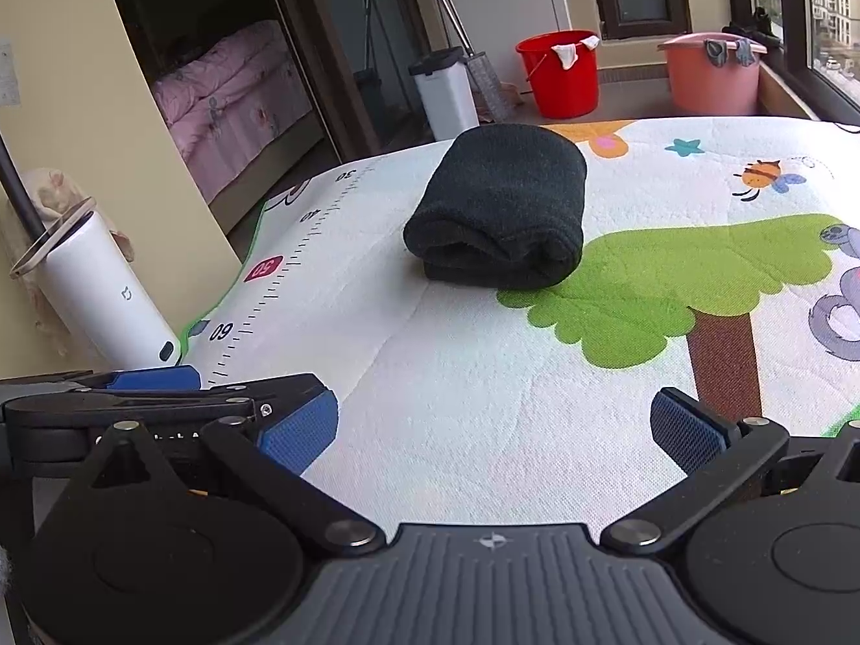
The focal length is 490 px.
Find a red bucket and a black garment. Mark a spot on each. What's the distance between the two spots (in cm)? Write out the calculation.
Red bucket: at (561, 92), depth ≈ 185.7 cm
Black garment: at (496, 218), depth ≈ 31.4 cm
Gap in the image plane ≈ 75.9 cm
Depth gap = 185.7 - 31.4 = 154.3 cm
Total distance = sqrt(gap in the image plane^2 + depth gap^2) = sqrt(75.9^2 + 154.3^2) = 172.0 cm
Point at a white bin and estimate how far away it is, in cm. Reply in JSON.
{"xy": [439, 74], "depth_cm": 173.0}
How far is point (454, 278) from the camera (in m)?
0.385
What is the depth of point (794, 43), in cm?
129.6
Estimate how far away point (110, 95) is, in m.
0.629
